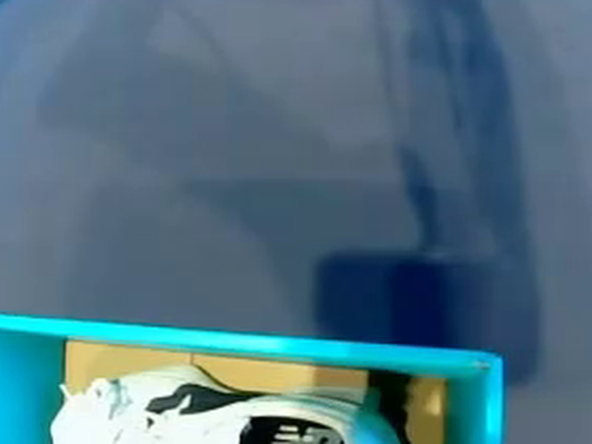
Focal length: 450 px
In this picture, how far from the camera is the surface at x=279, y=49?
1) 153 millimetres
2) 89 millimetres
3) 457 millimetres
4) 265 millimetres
3) 457 millimetres
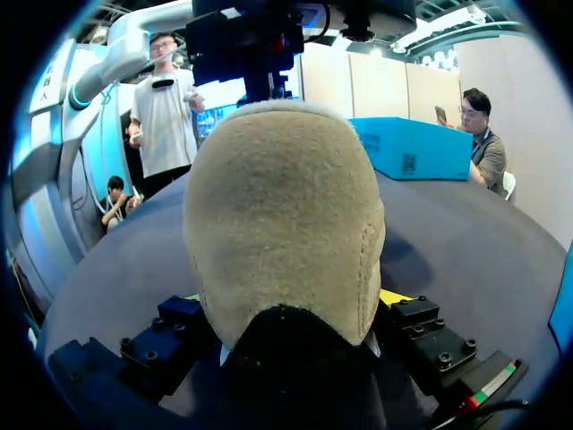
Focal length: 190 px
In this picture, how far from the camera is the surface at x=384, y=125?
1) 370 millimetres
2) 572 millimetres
1) 370 millimetres
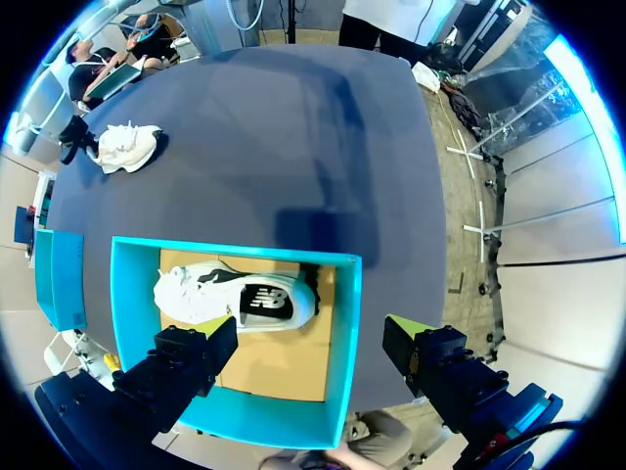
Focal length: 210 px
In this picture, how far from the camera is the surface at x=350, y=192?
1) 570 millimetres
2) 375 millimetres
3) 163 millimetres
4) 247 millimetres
2) 375 millimetres
